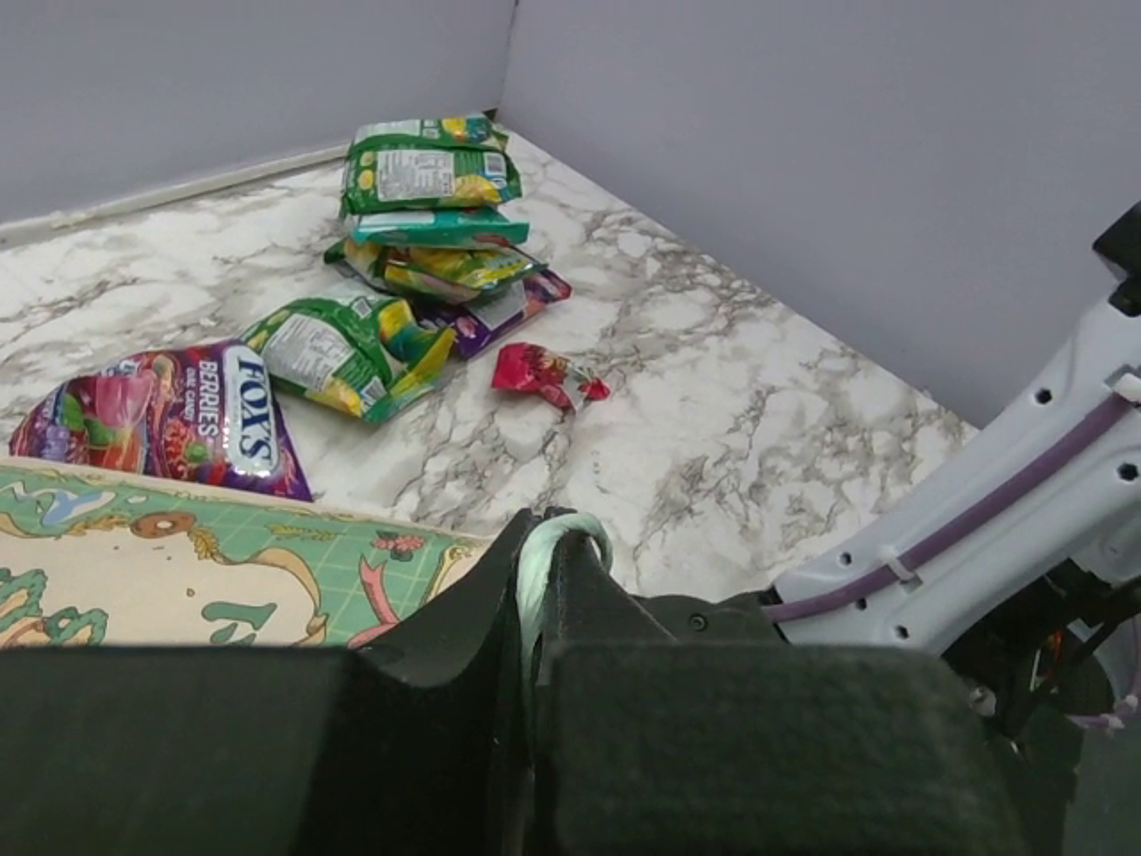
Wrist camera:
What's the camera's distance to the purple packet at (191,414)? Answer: 0.414 m
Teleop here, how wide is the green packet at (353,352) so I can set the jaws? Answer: 0.129 m
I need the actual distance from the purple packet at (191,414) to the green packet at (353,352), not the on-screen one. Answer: 0.119 m
